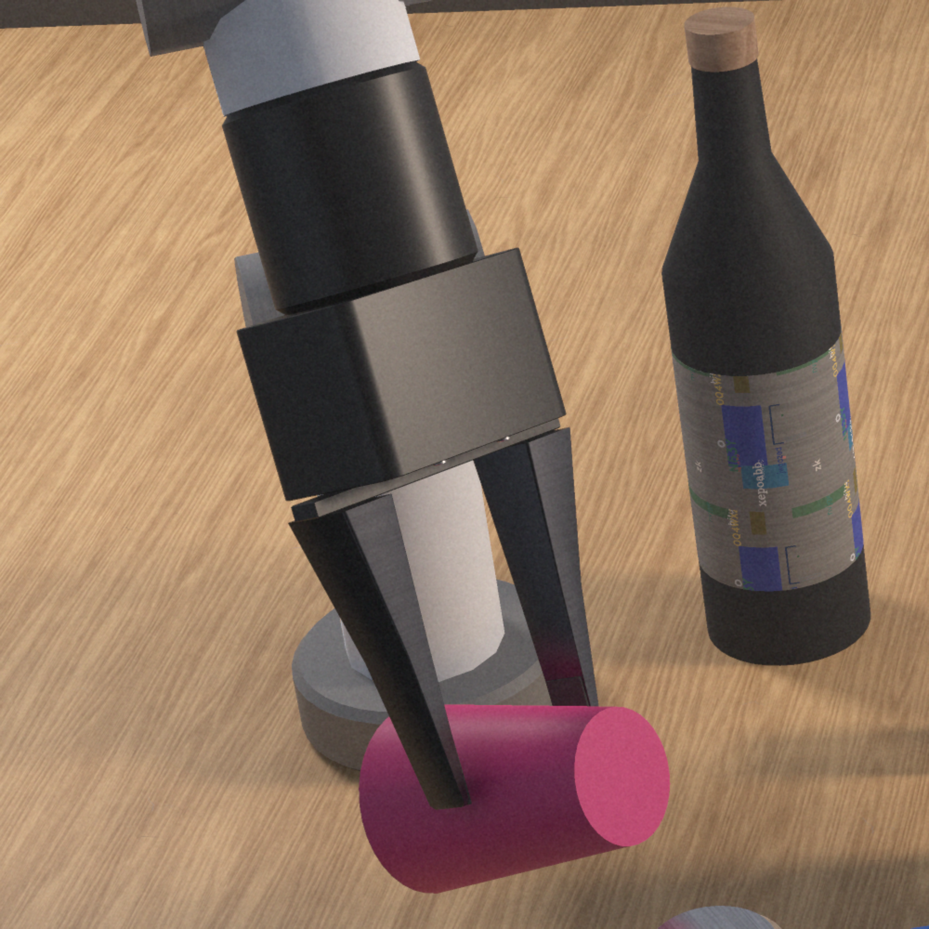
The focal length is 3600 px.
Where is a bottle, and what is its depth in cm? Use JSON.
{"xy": [761, 378], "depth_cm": 156.6}
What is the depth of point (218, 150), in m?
2.251
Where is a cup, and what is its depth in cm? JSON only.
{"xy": [516, 793], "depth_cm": 125.3}
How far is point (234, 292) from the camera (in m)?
2.068
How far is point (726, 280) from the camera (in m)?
1.549
